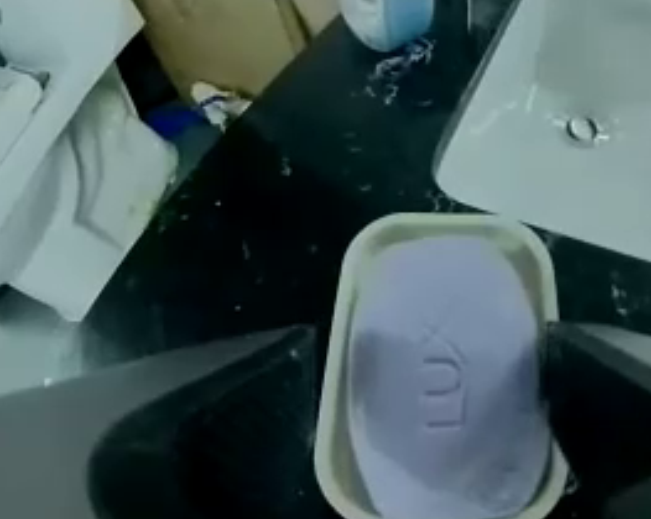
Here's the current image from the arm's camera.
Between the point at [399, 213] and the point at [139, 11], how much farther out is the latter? 0.534 m
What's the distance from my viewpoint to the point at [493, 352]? 0.100 m
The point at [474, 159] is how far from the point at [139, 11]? 0.850 m
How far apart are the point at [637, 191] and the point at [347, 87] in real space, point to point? 0.170 m
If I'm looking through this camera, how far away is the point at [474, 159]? 0.176 m
